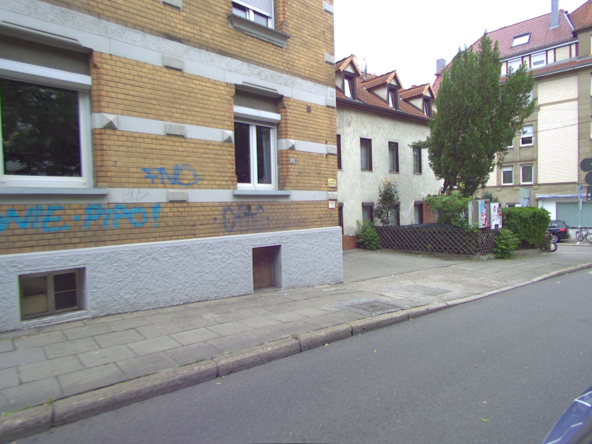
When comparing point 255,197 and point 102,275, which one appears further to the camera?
point 255,197

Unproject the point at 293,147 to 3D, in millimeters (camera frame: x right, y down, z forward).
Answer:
(-56, -1556, 7959)

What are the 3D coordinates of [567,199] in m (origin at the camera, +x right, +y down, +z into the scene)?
(22.23, -1.78, 30.30)

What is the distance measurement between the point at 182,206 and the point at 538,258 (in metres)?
14.0

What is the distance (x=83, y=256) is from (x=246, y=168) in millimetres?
6149

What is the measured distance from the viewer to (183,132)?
624 cm

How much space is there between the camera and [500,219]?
48.5ft

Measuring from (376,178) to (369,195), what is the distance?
0.96 meters

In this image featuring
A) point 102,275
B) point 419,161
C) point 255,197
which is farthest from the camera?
point 419,161

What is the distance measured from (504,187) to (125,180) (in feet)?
115

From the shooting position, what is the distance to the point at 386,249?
651 inches

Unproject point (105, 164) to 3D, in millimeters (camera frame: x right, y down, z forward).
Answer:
(-2842, -825, 5442)

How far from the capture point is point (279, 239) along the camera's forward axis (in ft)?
25.0

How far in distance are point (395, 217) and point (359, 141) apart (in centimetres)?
386

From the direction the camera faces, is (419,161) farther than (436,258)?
Yes

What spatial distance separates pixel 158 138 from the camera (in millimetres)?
5973

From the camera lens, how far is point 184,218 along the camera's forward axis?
6.28m

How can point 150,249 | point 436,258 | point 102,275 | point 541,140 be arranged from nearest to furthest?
1. point 102,275
2. point 150,249
3. point 436,258
4. point 541,140

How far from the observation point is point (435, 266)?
1144cm

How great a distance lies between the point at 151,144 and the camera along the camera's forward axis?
19.3 feet

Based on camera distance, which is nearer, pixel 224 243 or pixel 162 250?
pixel 162 250

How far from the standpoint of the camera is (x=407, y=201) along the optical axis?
20.0m

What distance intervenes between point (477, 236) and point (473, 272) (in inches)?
146
